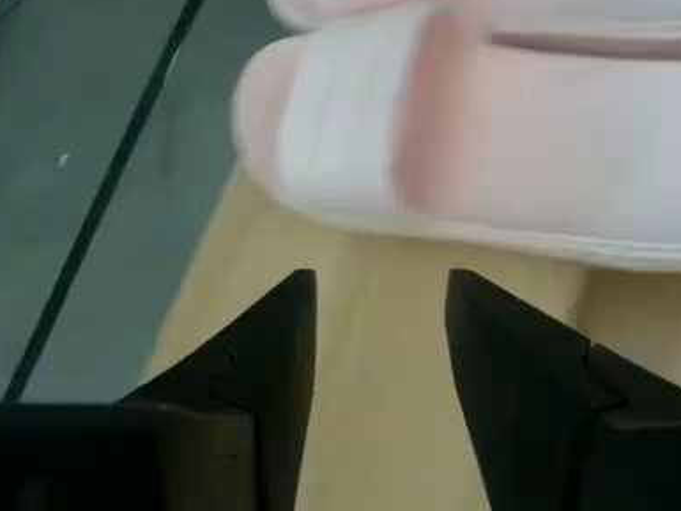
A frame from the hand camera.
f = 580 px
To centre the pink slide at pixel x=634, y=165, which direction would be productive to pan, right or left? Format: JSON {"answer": "right"}
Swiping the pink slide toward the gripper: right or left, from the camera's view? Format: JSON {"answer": "left"}
